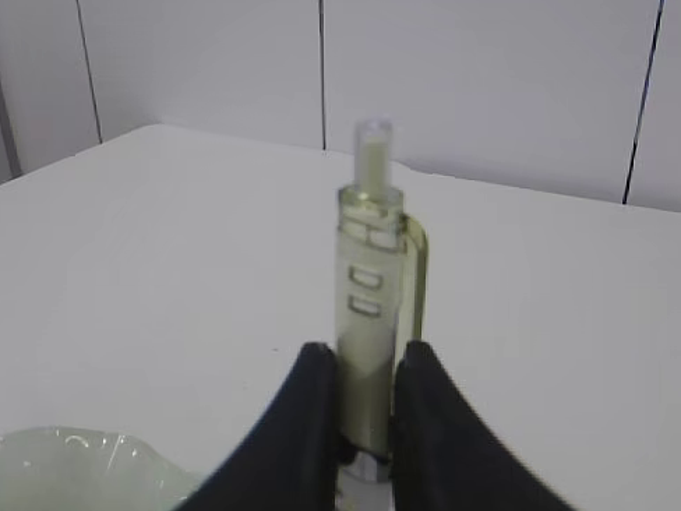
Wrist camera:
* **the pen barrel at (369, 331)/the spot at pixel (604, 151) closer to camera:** The pen barrel at (369, 331)
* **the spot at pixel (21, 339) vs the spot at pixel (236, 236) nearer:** The spot at pixel (21, 339)
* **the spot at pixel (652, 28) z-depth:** 701 millimeters
